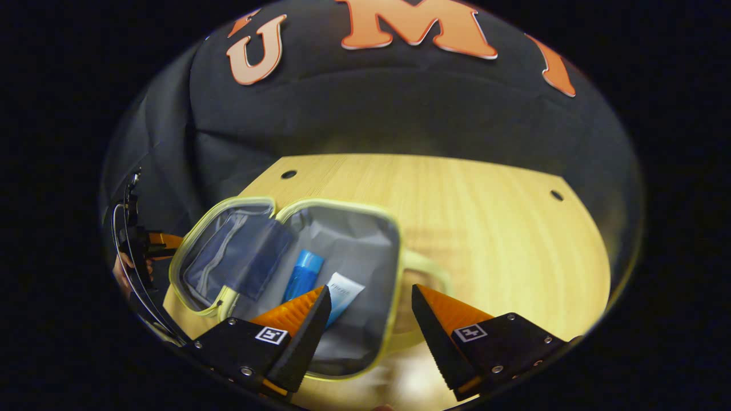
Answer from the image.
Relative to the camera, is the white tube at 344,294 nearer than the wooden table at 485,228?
yes
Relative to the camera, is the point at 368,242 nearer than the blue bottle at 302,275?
no
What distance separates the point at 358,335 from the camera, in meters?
0.184 m
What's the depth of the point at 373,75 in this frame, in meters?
0.297 m
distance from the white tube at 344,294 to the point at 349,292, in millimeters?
8 mm
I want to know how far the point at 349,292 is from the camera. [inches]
9.1 in
